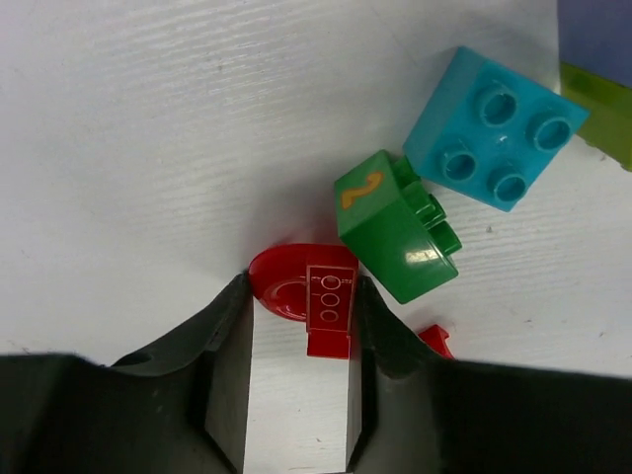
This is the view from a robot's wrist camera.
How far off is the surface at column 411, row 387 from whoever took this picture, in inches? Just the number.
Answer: 1.7
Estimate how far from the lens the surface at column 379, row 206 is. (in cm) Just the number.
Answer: 9.4
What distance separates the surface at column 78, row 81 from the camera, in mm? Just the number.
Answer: 105
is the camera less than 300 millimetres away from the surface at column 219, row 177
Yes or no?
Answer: Yes.
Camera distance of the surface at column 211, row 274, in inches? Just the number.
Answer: 5.7
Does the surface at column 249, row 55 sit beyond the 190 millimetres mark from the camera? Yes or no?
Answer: No.
